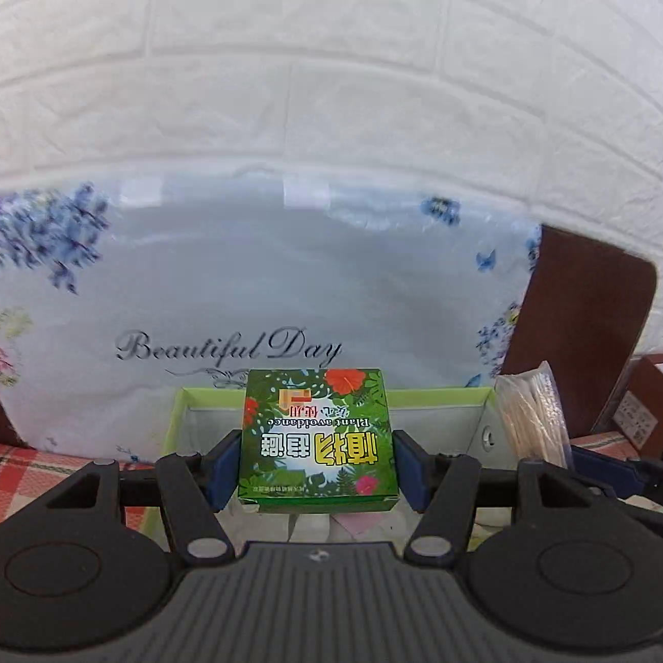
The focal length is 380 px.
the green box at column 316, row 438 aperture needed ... 0.055 meters.
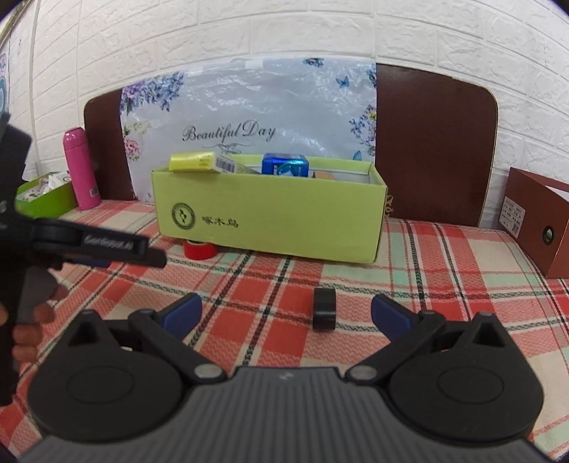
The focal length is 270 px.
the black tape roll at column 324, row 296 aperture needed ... 0.019 meters.
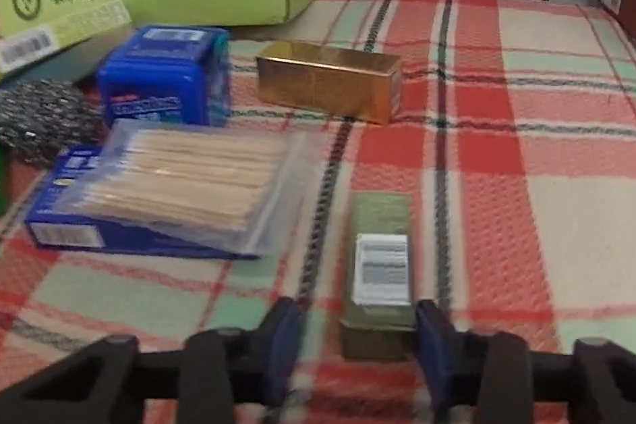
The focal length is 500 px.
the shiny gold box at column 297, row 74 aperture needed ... 0.035 meters.
